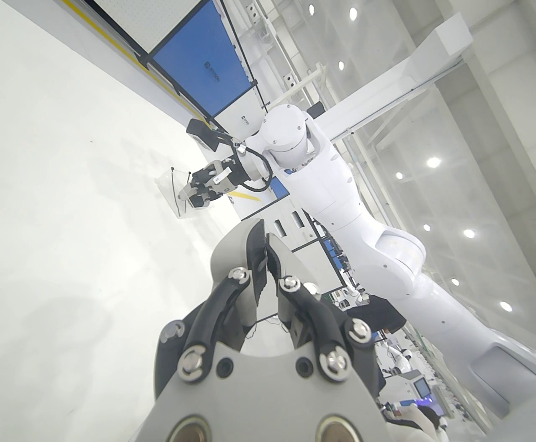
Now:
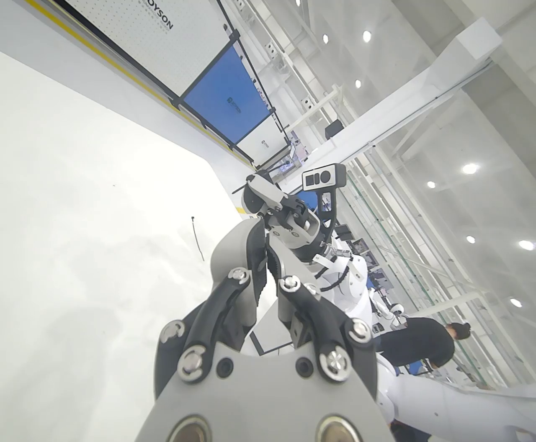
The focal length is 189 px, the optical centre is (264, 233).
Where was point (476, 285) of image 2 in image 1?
[427, 267]
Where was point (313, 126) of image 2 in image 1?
[295, 106]
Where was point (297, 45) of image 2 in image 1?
[281, 12]
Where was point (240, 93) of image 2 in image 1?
[219, 58]
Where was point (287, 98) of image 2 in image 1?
[269, 71]
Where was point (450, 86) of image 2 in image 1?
[425, 80]
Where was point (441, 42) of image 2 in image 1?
[421, 33]
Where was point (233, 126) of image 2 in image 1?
[211, 95]
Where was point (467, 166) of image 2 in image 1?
[430, 160]
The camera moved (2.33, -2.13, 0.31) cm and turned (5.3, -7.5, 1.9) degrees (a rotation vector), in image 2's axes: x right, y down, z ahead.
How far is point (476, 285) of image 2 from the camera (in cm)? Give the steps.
In image 1: (427, 267)
Lens distortion: too large to triangulate
Depth ≈ 377.5 cm
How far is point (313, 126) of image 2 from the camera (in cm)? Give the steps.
In image 1: (295, 106)
Lens distortion: small
With the camera's turn undone = (295, 106) rotated by (-5.3, 7.5, -1.9) degrees = (315, 126)
Parallax in x = 315 − 313 = 2 px, too small to triangulate
Depth ≈ 474.6 cm
